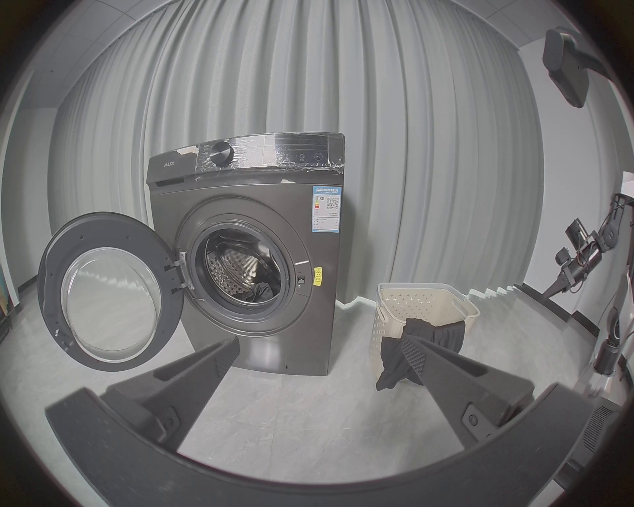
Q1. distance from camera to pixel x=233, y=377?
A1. 0.58 m

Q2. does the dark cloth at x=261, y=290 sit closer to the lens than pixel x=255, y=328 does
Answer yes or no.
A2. no

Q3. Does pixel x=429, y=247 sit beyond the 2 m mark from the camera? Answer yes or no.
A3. no

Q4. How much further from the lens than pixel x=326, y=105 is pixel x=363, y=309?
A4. 0.36 m

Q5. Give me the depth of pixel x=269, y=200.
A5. 0.40 m

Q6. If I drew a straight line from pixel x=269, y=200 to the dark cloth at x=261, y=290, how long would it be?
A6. 0.41 m

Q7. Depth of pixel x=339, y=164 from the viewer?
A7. 0.36 m

